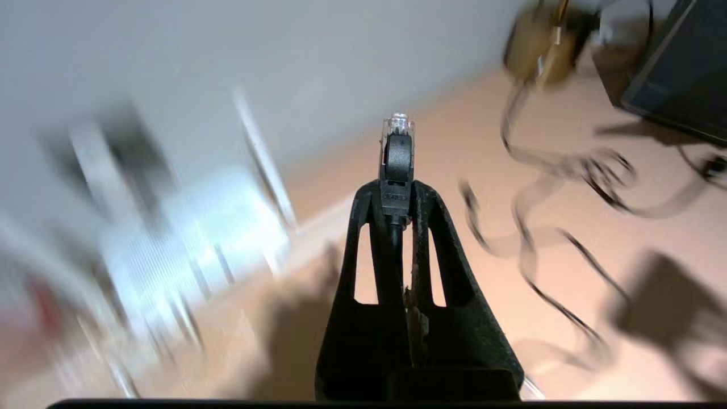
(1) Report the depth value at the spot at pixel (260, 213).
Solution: The camera is 49.8 cm from the spot at pixel (260, 213).
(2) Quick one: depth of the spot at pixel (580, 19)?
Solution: Looks like 59.8 cm.
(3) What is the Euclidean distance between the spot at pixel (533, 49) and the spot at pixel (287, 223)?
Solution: Around 52.3 cm.
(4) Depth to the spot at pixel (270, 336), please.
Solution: 43.4 cm, roughly.
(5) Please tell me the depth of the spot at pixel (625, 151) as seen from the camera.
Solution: Close to 56.0 cm.
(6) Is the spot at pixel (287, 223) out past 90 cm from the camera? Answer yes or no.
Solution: no
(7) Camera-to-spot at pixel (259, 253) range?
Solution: Depth: 46.6 cm.
